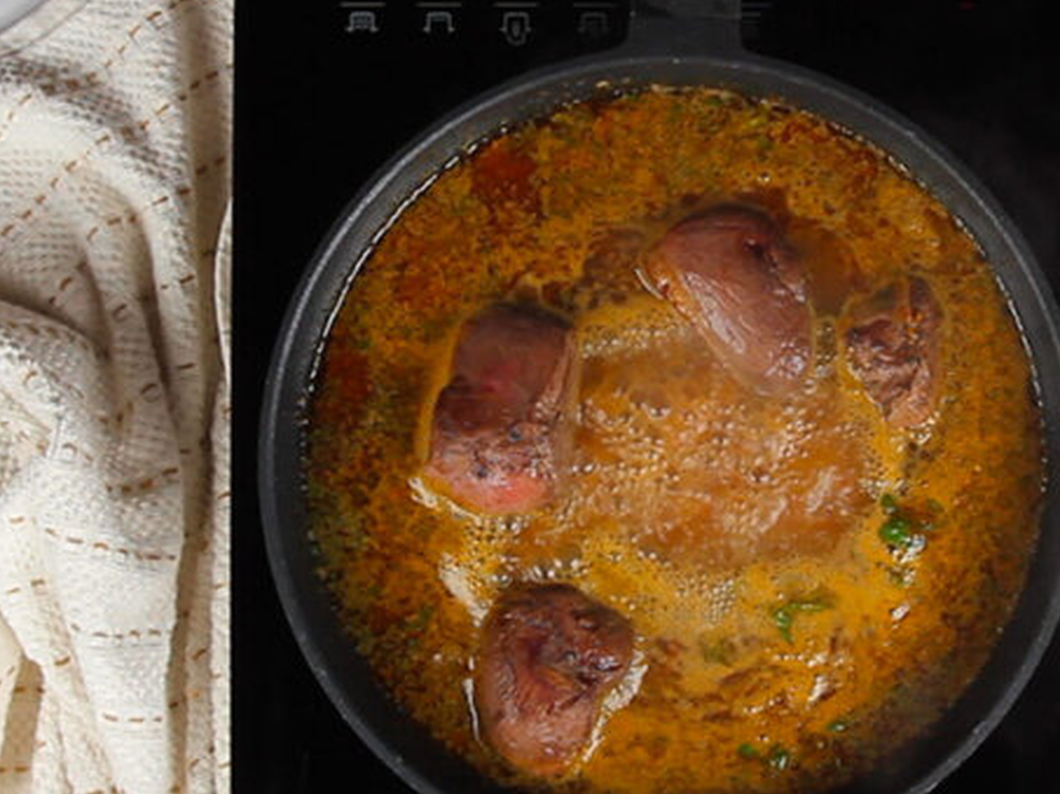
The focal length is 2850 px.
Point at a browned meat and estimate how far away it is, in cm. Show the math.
Position in the image: (504, 411)
Edges: (483, 511), (530, 307)
Size in pixels = √((530 − 483)² + (511 − 307)²) = 209 px
Actual size ≈ 6.6 cm
Depth = focal length × actual size ÷ size in pixels = 2850 × 6.6 ÷ 209 = 90.0 cm
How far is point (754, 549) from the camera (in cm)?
92.1
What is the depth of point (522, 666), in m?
0.90
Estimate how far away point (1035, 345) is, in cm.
90.6
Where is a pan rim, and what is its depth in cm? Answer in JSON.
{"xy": [391, 207], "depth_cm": 91.4}
